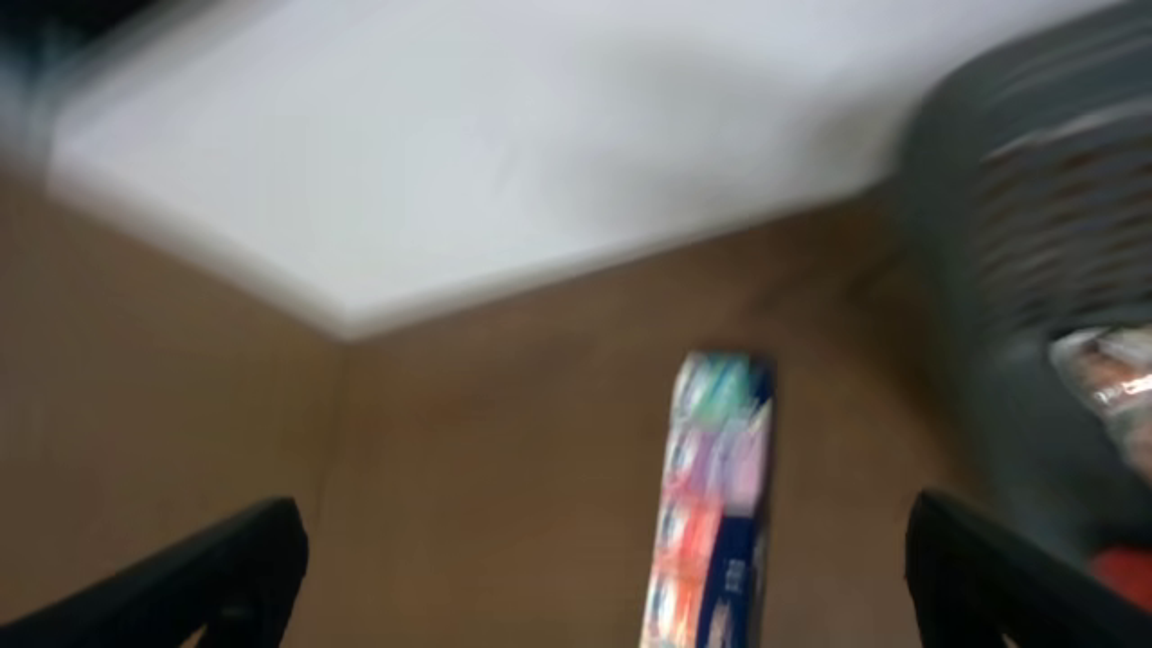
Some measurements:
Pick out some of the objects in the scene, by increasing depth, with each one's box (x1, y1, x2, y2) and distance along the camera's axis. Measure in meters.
- gray plastic basket: [895, 4, 1152, 563], 0.288 m
- clear plastic package: [1049, 326, 1152, 481], 0.351 m

